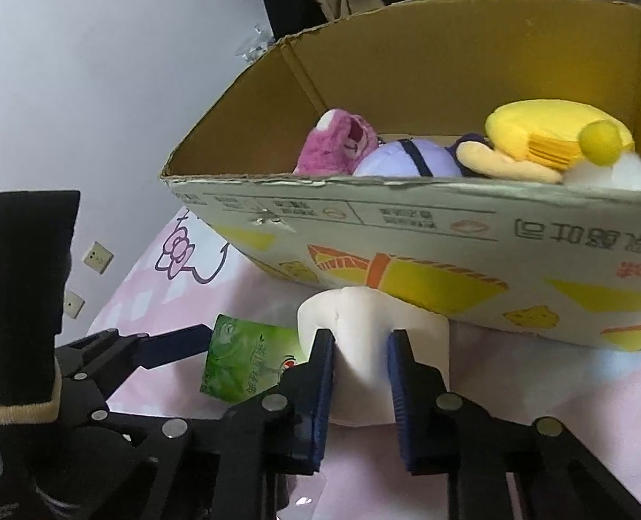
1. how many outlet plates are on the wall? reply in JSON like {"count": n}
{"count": 2}
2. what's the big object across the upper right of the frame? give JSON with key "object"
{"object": "open cardboard box"}
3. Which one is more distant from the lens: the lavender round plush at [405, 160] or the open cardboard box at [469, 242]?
The lavender round plush.
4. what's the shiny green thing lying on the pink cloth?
It's a small green plastic packet.
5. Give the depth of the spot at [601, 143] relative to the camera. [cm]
Around 6.9 cm.
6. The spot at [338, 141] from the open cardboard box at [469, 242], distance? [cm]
Around 12.5 cm.
